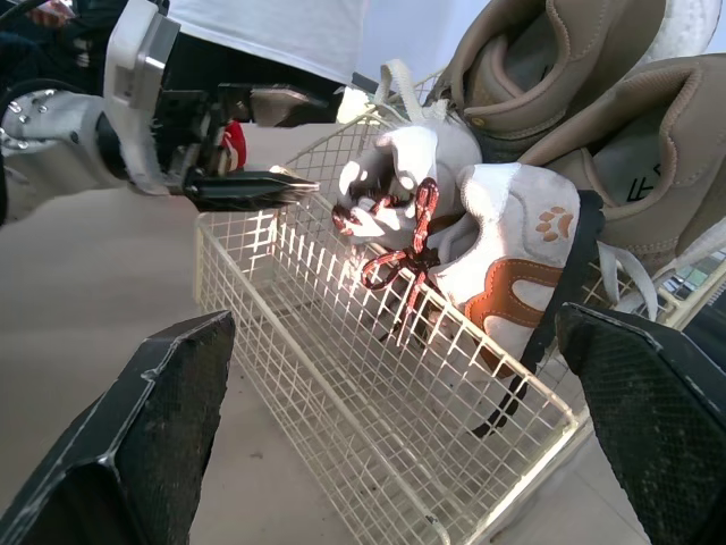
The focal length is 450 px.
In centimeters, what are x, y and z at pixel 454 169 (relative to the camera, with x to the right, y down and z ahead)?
(4.7, -5.5, 23.0)

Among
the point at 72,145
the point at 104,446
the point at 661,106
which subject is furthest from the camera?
the point at 72,145

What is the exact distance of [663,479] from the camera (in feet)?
0.223

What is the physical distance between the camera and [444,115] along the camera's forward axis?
0.273 meters

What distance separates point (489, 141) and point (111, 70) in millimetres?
204

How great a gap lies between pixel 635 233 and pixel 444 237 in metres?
0.093

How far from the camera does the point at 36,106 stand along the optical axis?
10.20 inches

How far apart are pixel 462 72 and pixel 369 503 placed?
0.871 ft

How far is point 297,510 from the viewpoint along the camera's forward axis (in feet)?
0.857

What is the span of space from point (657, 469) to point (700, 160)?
16.9 centimetres

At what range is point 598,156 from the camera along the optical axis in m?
0.233

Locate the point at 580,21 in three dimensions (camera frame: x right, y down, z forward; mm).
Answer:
(101, -119, 204)

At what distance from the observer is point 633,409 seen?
0.075 metres

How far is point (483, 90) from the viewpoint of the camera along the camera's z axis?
256 millimetres

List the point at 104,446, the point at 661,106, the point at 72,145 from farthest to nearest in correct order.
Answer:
the point at 72,145 > the point at 661,106 > the point at 104,446

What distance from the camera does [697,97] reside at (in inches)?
6.84

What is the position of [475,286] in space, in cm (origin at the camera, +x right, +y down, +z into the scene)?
(5.3, 0.5, 21.2)

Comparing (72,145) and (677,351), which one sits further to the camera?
(72,145)

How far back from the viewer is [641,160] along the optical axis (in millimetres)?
224

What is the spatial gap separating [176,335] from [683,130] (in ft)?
0.672

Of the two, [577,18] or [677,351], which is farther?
[577,18]

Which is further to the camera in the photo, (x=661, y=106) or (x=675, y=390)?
(x=661, y=106)

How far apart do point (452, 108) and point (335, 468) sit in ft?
0.790
